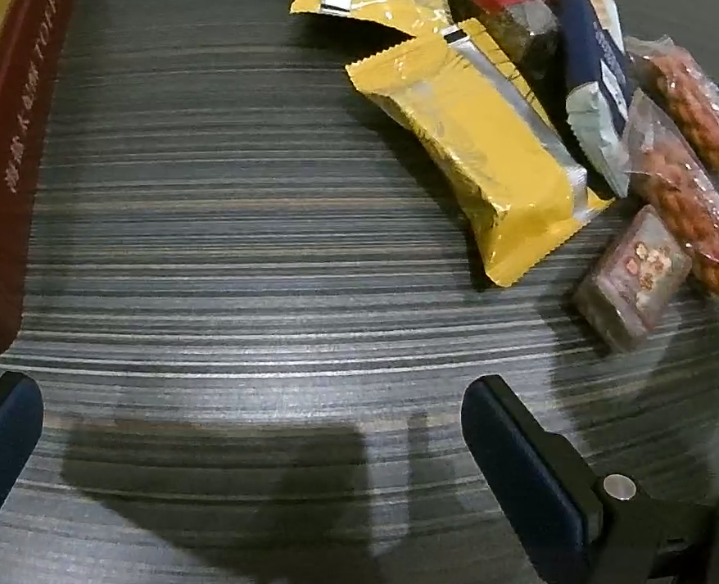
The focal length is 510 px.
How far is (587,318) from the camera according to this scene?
0.18m

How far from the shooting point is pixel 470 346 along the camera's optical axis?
175 millimetres

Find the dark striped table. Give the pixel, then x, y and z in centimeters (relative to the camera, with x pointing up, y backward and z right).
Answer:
(233,249), at (1.4, -17.0, -4.3)

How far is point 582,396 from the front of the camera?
7.02 inches

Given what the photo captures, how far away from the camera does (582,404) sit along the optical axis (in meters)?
0.18

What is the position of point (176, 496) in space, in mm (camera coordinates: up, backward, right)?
(-66, -142, -53)

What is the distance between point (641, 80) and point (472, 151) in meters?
0.16

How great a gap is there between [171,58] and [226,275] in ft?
0.34

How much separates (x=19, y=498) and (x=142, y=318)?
7.7 cm

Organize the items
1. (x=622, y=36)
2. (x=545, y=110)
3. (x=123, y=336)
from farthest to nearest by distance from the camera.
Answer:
(x=622, y=36)
(x=545, y=110)
(x=123, y=336)

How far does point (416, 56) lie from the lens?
0.611 feet

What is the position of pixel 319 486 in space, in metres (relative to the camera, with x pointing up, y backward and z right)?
(-0.062, -0.152, -0.010)

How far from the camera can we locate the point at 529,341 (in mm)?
180

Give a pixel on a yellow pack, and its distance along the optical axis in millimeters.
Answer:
(479, 151), 175 millimeters

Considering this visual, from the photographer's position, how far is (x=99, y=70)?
7.20 inches

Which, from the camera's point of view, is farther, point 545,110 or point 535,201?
point 545,110

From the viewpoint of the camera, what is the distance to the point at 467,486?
0.16 m

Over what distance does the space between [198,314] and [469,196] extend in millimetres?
102

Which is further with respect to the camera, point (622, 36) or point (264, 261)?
point (622, 36)
